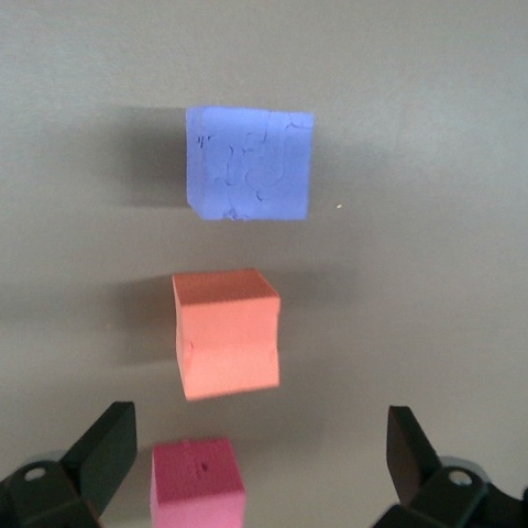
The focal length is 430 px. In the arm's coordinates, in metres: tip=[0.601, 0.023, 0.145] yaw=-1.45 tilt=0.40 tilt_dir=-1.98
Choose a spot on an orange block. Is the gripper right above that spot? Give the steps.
Orange block: at (224, 349)
Spot straight below the gripper: (214, 331)
Gap right in the image ≈ 0.006 m
Gap up in the image ≈ -0.013 m
Image right, in the arm's axes = (cos(yaw), sin(yaw)) = (cos(-1.45), sin(-1.45)) = (0.121, -0.993)
Image up, in the arm's axes = (-sin(yaw), cos(yaw)) = (0.993, 0.121)
Move = gap right · image right + gap up · image up = 0.006 · (0.121, -0.993) + (-0.013) · (0.993, 0.121) = (-0.012, -0.008) m
Target = tip + move = (0.601, 0.023) + (-0.012, -0.008) = (0.589, 0.015) m
Length of the move = √((-0.012)² + (-0.008)²) = 0.014 m
Lined up (within 0.02 m)? 0.014 < 0.02, so yes
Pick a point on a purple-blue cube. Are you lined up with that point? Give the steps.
Purple-blue cube: at (251, 162)
Spot straight below the gripper: (214, 331)
Gap right in the image ≈ 0.026 m
Gap up in the image ≈ 0.097 m
Image right, in the arm's axes = (cos(yaw), sin(yaw)) = (cos(-1.45), sin(-1.45)) = (0.121, -0.993)
Image up, in the arm's axes = (-sin(yaw), cos(yaw)) = (0.993, 0.121)
Move = gap right · image right + gap up · image up = 0.026 · (0.121, -0.993) + 0.097 · (0.993, 0.121) = (0.099, -0.014) m
Target = tip + move = (0.601, 0.023) + (0.099, -0.014) = (0.700, 0.009) m
Length of the move = √(0.099² + (-0.014)²) = 0.100 m
Lined up (within 0.02 m)? 0.100 ≥ 0.02, so no
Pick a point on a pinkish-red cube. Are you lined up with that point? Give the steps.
Pinkish-red cube: at (197, 484)
Spot straight below the gripper: (214, 331)
Gap right in the image ≈ -0.018 m
Gap up in the image ≈ -0.122 m
Image right, in the arm's axes = (cos(yaw), sin(yaw)) = (cos(-1.45), sin(-1.45)) = (0.121, -0.993)
Image up, in the arm's axes = (-sin(yaw), cos(yaw)) = (0.993, 0.121)
Move = gap right · image right + gap up · image up = -0.018 · (0.121, -0.993) + (-0.122) · (0.993, 0.121) = (-0.123, 0.003) m
Target = tip + move = (0.601, 0.023) + (-0.123, 0.003) = (0.478, 0.026) m
Length of the move = √((-0.123)² + 0.003²) = 0.123 m
Lined up (within 0.02 m)? 0.123 ≥ 0.02, so no
